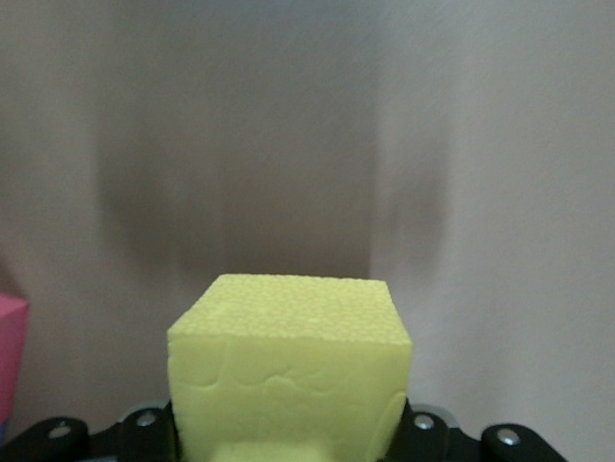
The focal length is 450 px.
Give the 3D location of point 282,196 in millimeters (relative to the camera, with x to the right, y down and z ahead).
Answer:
(-10, -14, 190)

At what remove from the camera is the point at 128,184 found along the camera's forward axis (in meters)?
0.20

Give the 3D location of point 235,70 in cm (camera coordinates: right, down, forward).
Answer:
(-2.9, -6.5, 18.3)

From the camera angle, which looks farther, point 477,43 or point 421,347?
point 421,347

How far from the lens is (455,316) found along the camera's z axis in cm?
19.3

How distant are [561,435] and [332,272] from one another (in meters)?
0.13

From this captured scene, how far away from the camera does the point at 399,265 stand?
0.627 ft

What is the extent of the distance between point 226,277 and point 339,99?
8.4 centimetres

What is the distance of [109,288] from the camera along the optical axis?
0.20 m

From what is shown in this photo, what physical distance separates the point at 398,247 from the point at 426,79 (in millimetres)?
69

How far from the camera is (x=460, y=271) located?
18.9cm

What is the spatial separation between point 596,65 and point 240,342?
170 millimetres

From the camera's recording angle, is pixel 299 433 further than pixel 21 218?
No

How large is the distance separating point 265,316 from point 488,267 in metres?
0.11

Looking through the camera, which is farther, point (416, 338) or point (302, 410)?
point (416, 338)

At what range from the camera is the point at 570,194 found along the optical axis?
0.18 m

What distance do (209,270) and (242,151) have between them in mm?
53

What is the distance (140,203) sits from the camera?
0.20 m

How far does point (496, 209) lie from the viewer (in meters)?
0.18

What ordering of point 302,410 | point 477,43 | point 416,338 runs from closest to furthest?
1. point 302,410
2. point 477,43
3. point 416,338

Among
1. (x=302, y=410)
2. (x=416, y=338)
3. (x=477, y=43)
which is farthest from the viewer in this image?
(x=416, y=338)

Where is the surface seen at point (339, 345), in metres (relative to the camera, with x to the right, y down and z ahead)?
(0.008, 0.028, 0.111)

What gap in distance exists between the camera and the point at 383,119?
18.2 centimetres
